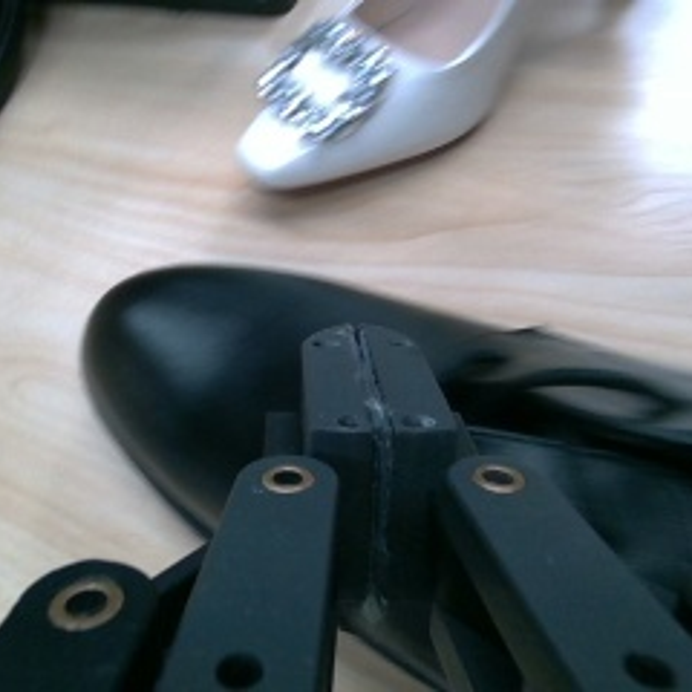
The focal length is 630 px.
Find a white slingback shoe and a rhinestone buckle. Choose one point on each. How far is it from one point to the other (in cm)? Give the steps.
White slingback shoe: at (384, 82), depth ~ 23.8 cm
Rhinestone buckle: at (324, 82), depth ~ 24.5 cm
Difference in the image plane ~ 2.3 cm
Depth difference = 24.5 - 23.8 = 0.7 cm
Straight-line distance = sqrt(difference in the image plane**2 + depth difference**2) = sqrt(2.3**2 + 0.7**2) = 2.4 cm
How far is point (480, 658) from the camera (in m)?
0.069
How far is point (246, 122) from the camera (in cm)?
30.1
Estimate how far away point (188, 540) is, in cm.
20.5
